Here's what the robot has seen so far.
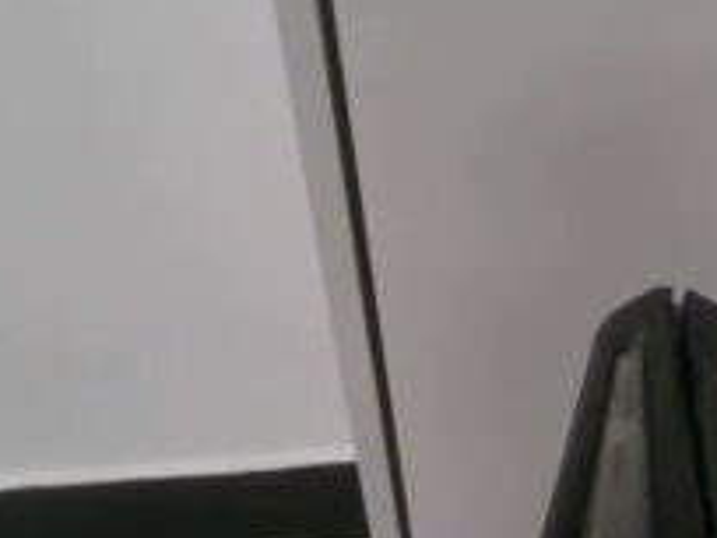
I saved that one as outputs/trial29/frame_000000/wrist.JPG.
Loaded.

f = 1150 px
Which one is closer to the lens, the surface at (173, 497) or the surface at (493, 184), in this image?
the surface at (493, 184)
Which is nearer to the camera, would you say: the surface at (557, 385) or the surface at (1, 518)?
the surface at (557, 385)
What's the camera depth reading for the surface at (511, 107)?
26.2 cm
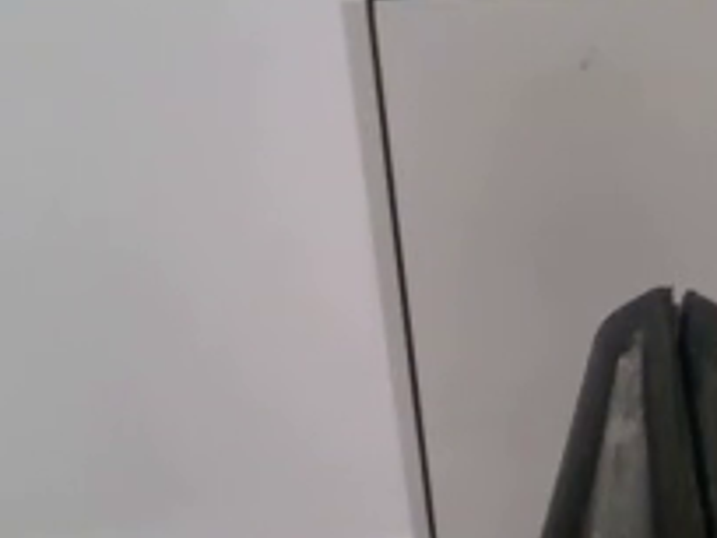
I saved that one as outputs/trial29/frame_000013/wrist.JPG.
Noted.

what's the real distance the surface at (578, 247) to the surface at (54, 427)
59.1 cm
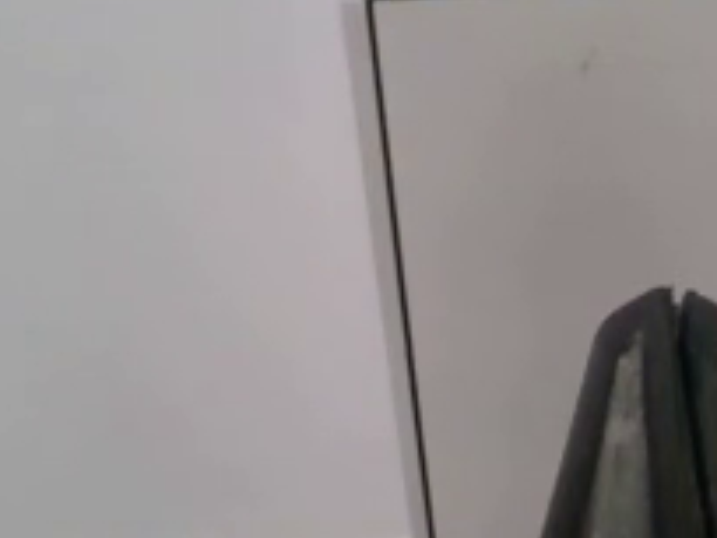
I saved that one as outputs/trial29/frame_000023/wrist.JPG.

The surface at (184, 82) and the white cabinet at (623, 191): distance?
37.8 cm
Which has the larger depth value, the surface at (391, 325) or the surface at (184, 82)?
the surface at (184, 82)
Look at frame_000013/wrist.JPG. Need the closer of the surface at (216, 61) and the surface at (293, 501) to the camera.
the surface at (216, 61)
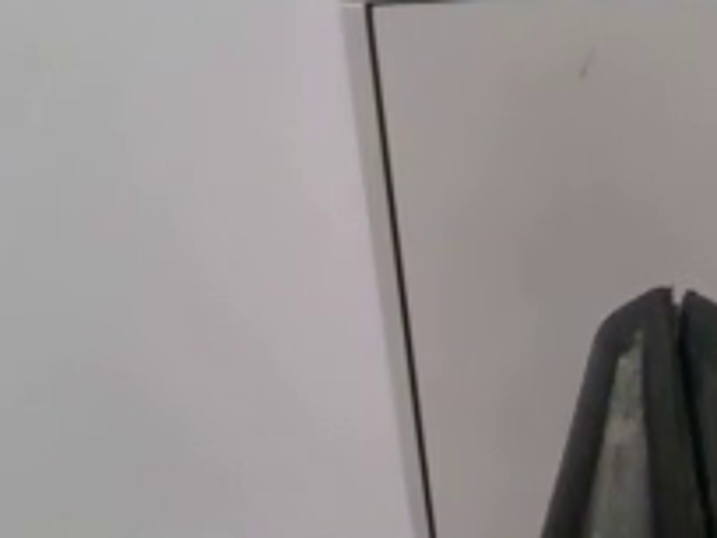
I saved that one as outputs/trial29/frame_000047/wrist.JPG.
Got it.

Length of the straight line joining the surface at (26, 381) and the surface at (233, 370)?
15.4 cm
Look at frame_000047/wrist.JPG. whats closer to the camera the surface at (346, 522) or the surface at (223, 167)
the surface at (223, 167)
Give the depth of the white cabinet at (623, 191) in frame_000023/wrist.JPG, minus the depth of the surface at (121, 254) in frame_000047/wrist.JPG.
-37.6 cm
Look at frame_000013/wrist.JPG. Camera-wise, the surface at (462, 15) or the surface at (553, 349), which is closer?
the surface at (462, 15)
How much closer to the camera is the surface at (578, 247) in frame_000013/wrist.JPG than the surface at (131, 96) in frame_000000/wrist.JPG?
8.0 cm
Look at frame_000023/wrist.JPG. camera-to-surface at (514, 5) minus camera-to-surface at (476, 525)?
-18.6 cm
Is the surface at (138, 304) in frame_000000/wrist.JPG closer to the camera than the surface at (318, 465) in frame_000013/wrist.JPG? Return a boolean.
true
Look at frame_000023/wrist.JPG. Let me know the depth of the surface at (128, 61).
78.4 cm
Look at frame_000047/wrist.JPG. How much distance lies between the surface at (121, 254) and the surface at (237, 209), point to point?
9.2 cm
